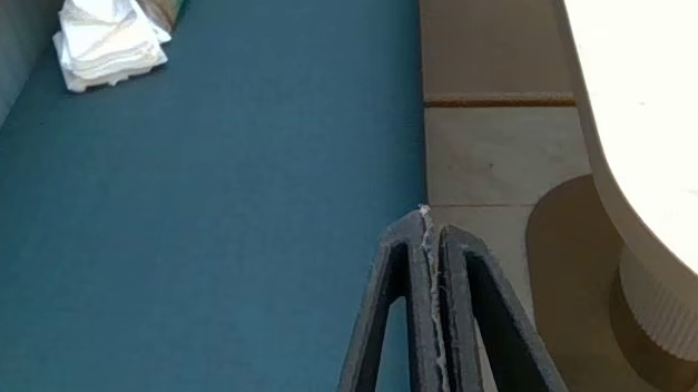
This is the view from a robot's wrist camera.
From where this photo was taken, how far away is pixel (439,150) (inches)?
61.8 inches
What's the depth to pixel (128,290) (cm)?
66.4 centimeters
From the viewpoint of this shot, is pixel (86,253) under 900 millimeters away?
yep
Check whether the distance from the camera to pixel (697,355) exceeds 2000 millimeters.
nope
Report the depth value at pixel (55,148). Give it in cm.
82.6 centimeters
